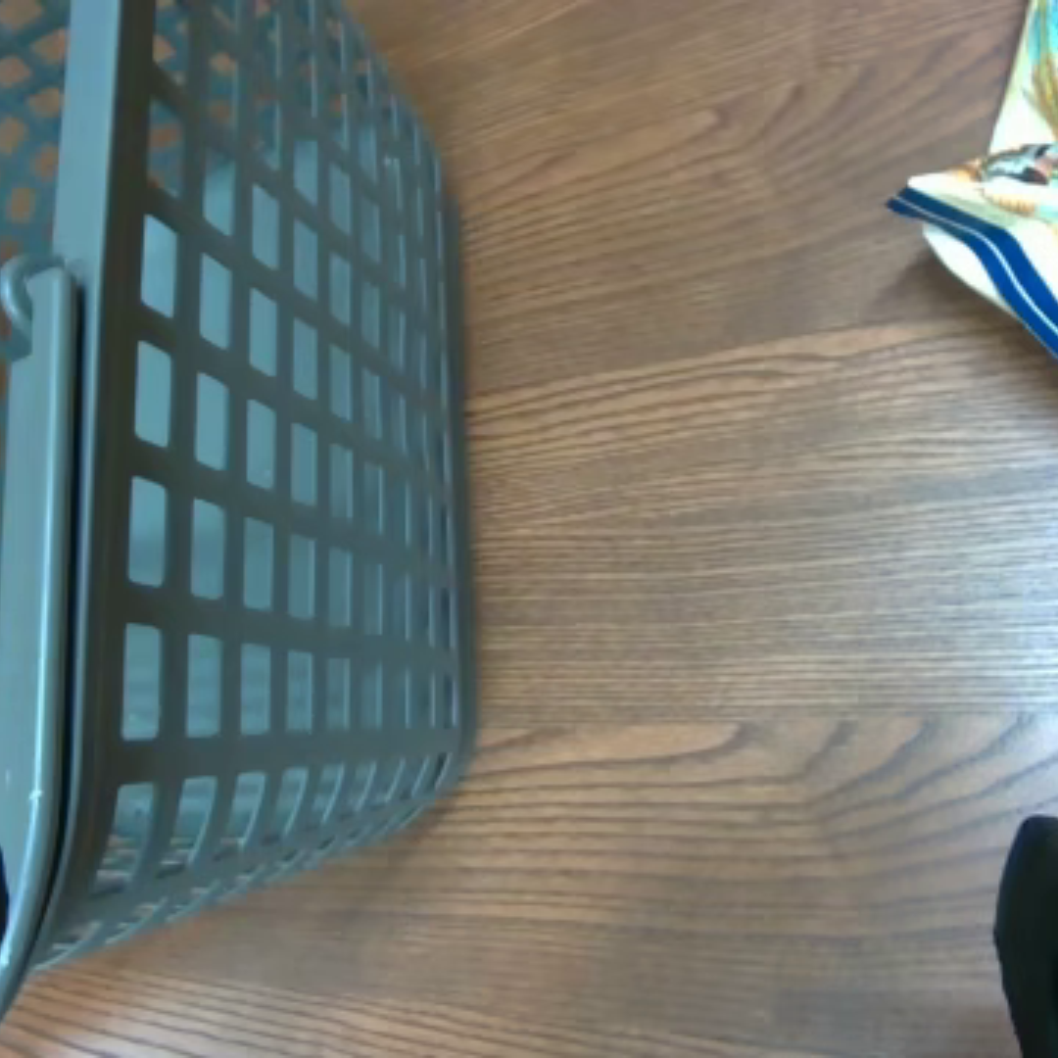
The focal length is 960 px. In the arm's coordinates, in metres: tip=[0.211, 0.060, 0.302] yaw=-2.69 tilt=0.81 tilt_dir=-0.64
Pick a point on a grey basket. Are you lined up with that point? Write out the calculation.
Grey basket: at (7, 533)
Where the gripper would land if it went straight down: (828, 793)
Offset right in the picture ≈ -0.123 m
Offset up in the picture ≈ 0.055 m
Picture right, in the arm's axes = (cos(yaw), sin(yaw)) = (cos(-2.69), sin(-2.69)) = (-0.900, -0.436)
Picture up, in the arm's axes = (-sin(yaw), cos(yaw)) = (0.436, -0.900)
Move = offset right × picture right + offset up × picture up = -0.123 × (-0.900, -0.436) + 0.055 × (0.436, -0.900) = (0.135, 0.004) m
Goal = tip + move = (0.211, 0.060) + (0.135, 0.004) = (0.346, 0.064) m
Length of the move = √(0.135² + 0.004²) = 0.135 m
Lined up (within 0.02 m)? 0.135 ≥ 0.02, so no
